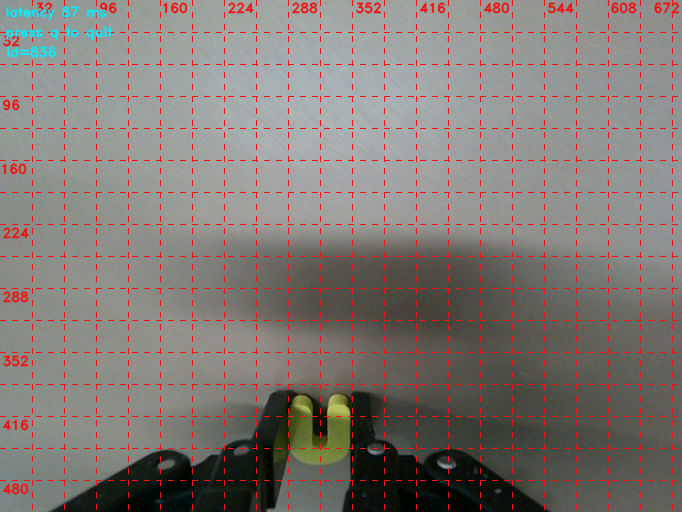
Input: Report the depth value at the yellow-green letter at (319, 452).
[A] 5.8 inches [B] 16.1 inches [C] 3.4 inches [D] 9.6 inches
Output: A
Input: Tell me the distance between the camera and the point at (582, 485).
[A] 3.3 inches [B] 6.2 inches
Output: B
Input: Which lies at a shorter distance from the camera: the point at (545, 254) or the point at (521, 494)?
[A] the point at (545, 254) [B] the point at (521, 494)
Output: B
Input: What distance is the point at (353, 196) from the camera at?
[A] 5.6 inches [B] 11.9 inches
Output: A
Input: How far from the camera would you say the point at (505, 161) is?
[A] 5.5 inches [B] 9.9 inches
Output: A
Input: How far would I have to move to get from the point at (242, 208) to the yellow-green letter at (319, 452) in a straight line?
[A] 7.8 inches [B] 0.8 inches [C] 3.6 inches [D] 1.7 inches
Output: C
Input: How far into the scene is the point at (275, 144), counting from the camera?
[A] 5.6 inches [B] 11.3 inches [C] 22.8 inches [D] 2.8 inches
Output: A
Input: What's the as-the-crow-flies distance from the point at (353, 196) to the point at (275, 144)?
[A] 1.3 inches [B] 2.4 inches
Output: A
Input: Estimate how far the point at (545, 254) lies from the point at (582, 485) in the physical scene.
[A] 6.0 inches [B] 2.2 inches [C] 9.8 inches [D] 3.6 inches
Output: D
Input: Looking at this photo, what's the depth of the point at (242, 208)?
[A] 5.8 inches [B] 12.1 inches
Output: A
